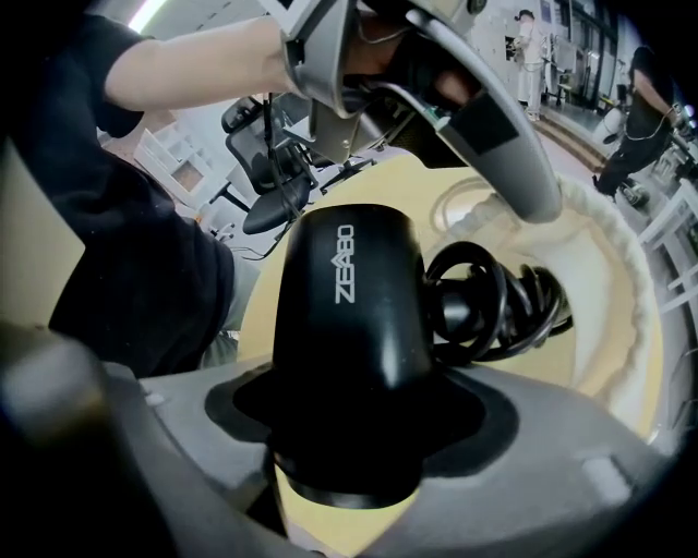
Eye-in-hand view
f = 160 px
<question>Identify the one closer to the camera: point [279, 144] or point [322, 162].</question>
<answer>Point [279, 144]</answer>
<question>Identify the one closer to the camera: point [349, 142] or point [225, 191].</question>
<answer>Point [349, 142]</answer>
<question>Point [400, 280] — depth (centimeters)?</question>
<answer>9.0 cm</answer>
<question>How far away does point [405, 378] sit from the point where this was shot (centimeters)?</question>
<answer>8.4 cm</answer>
<question>For this image, determine the depth of point [312, 275]. Give it in centimeters.</question>
<answer>9.2 cm</answer>
